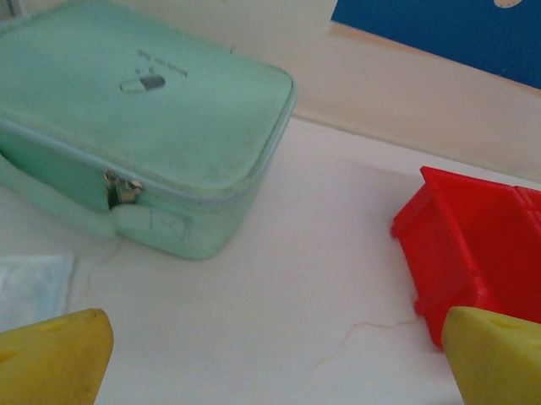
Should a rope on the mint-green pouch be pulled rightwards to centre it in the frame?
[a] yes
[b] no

a

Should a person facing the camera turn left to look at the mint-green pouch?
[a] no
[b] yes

a

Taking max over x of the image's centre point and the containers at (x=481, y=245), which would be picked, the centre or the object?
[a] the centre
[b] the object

b

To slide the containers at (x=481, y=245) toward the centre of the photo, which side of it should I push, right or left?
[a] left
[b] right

b

